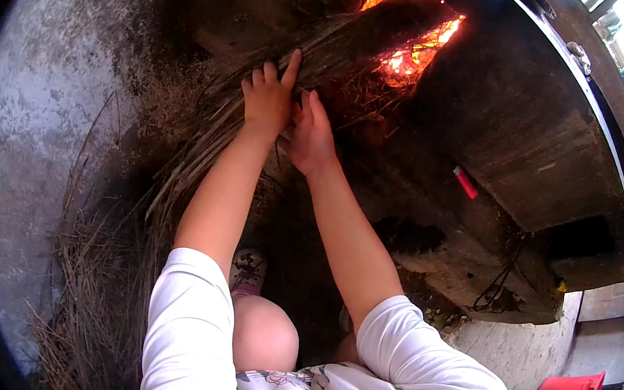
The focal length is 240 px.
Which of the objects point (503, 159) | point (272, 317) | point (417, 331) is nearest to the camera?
point (417, 331)

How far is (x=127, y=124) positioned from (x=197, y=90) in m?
0.242

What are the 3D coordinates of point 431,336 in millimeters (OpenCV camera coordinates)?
(134, 170, 224)

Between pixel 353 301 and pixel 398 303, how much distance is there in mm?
63

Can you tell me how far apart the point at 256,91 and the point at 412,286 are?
82.7 cm

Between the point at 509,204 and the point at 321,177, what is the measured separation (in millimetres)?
459

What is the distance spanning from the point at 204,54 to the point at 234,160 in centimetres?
47.7

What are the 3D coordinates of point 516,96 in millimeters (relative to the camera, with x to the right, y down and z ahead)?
(308, -150, 247)

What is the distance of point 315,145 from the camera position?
341 mm

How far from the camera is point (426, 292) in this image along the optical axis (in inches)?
32.31

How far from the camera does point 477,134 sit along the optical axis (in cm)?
36.0

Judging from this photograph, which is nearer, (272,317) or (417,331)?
(417,331)

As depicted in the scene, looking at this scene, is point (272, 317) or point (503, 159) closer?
point (272, 317)

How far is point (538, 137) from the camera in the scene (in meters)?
0.265

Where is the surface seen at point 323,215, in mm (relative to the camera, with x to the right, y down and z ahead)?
(16, 29, 346)

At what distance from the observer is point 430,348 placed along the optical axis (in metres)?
0.206

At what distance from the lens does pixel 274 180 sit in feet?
2.597

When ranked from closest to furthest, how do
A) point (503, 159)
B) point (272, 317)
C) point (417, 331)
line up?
1. point (417, 331)
2. point (272, 317)
3. point (503, 159)

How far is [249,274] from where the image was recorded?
2.193 ft

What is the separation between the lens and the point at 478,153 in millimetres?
393

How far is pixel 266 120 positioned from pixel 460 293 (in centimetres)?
85.5

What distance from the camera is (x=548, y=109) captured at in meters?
0.216
